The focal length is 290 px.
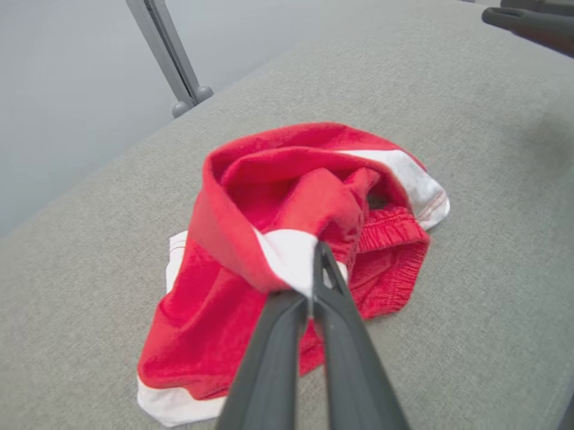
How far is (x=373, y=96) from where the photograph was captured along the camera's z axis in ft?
1.117

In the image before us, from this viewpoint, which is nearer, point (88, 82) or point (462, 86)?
point (462, 86)

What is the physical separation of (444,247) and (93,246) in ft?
1.042

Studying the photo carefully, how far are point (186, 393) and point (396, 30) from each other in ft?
1.739

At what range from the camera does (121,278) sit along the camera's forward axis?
262 mm

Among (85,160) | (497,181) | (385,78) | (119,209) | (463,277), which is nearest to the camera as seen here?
(463,277)

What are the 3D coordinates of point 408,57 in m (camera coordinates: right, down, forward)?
(0.163, -0.212, 0.384)

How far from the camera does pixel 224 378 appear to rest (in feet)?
0.589

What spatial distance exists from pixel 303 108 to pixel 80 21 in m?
0.446

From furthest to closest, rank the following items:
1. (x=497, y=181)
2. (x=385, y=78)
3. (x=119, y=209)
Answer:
(x=385, y=78), (x=119, y=209), (x=497, y=181)

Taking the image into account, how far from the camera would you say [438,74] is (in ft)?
1.142

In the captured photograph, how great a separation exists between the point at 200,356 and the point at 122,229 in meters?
0.172

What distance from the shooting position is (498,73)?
1.087 ft

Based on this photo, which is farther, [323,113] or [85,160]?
[85,160]

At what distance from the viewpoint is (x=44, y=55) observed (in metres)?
0.512

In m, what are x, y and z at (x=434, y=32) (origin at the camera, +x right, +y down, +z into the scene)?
(0.220, -0.273, 0.421)

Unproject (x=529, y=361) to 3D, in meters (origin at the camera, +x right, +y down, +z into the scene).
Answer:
(0.158, 0.096, 0.169)

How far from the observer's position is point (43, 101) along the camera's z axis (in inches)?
21.28

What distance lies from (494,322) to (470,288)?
0.089 ft

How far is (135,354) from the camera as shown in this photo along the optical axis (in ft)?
0.715

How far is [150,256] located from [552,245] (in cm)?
33.7

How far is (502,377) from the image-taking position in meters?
0.168

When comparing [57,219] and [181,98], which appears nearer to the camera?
[57,219]
